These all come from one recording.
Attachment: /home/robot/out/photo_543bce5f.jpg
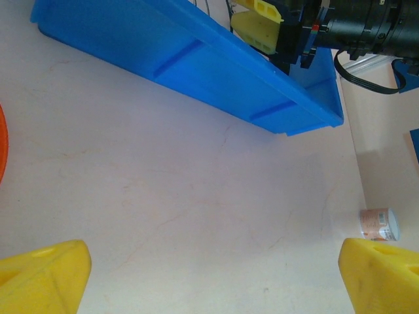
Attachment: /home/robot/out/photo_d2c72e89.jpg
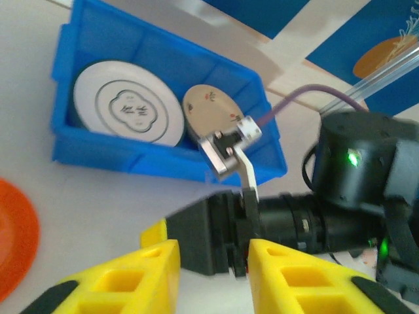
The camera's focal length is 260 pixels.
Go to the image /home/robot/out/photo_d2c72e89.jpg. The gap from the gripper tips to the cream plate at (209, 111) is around 17.4 in.
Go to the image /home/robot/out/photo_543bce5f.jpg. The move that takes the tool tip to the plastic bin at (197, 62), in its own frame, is 0.5 in left, 1.9 in up and 6.4 in forward.
